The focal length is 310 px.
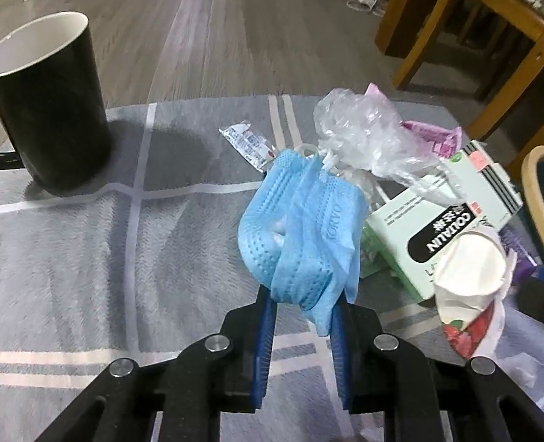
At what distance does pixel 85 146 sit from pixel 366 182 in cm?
21.7

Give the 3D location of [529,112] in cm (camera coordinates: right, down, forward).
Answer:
(106.8, -45.1, 92.6)

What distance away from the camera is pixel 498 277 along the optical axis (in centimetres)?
15.4

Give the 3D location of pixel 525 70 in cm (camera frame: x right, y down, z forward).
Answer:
(46.0, -27.7, 38.5)

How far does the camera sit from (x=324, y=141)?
0.24 metres

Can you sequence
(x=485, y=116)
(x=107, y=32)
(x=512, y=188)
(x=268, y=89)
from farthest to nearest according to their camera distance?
(x=107, y=32)
(x=268, y=89)
(x=485, y=116)
(x=512, y=188)

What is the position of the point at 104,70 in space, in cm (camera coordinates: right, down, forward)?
(-44.6, -38.0, 66.4)

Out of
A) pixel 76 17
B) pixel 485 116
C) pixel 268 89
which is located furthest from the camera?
pixel 268 89

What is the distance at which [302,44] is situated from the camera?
2.730ft

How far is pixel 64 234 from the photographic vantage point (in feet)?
0.62

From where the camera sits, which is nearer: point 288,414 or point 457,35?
point 288,414

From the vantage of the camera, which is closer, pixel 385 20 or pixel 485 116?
pixel 485 116

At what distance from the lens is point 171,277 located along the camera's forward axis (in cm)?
19.0

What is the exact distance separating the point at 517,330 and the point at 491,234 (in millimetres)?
113

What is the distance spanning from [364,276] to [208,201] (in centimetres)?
12.2

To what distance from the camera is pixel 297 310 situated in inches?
7.57

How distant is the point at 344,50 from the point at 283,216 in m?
0.94

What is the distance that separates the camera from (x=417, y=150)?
217 mm

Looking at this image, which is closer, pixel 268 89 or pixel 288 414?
pixel 288 414

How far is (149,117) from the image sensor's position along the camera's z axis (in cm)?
25.8

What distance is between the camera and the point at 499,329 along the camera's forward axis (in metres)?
0.18

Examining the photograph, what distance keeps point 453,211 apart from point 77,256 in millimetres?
266

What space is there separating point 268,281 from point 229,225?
0.384ft
